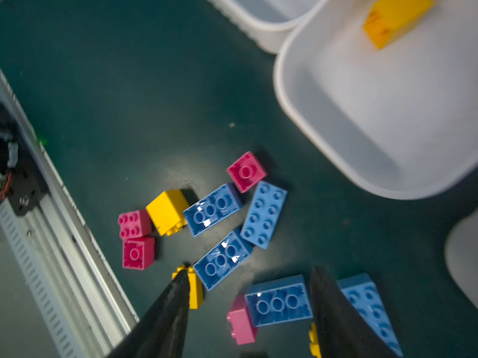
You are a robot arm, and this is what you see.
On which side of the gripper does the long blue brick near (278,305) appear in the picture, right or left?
right
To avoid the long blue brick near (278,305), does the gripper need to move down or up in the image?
up
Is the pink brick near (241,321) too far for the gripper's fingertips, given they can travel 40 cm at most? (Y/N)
N
